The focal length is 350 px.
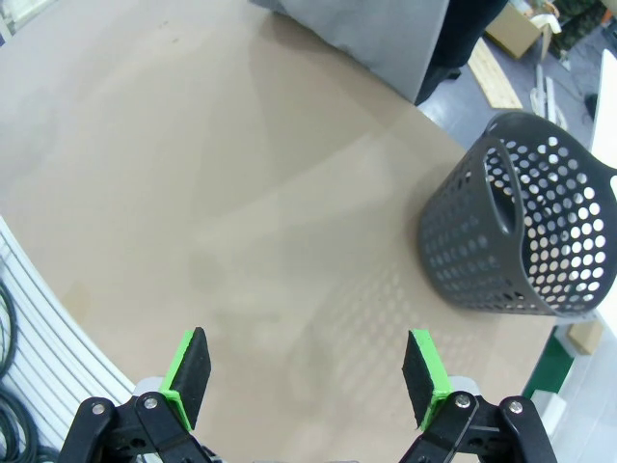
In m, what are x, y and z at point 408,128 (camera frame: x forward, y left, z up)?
(0.539, -0.163, 0.183)

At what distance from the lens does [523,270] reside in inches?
11.19

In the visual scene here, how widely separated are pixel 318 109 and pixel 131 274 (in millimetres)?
361

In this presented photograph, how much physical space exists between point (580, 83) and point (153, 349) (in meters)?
3.583

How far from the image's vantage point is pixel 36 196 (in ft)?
1.317

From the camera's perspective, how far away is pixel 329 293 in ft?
1.484

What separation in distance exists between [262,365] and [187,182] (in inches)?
10.19

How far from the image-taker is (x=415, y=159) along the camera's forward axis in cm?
52.7

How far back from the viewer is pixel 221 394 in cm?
39.7

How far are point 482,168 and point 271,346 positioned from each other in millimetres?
319

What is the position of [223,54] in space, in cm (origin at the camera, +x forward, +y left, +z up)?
(51.1, 14.2, 30.6)

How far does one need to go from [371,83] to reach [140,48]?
1.327 ft

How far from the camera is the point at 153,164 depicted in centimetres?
44.8

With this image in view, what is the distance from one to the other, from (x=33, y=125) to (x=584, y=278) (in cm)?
86.8

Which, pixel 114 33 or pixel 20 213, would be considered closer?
pixel 20 213

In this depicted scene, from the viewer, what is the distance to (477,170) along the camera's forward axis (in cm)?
31.9

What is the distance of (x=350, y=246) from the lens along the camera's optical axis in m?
0.473

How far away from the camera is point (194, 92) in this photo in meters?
0.485

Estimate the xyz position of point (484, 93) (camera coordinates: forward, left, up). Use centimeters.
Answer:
(190.6, -112.0, 93.9)

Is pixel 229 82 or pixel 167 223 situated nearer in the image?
pixel 167 223

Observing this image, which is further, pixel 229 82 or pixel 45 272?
pixel 229 82
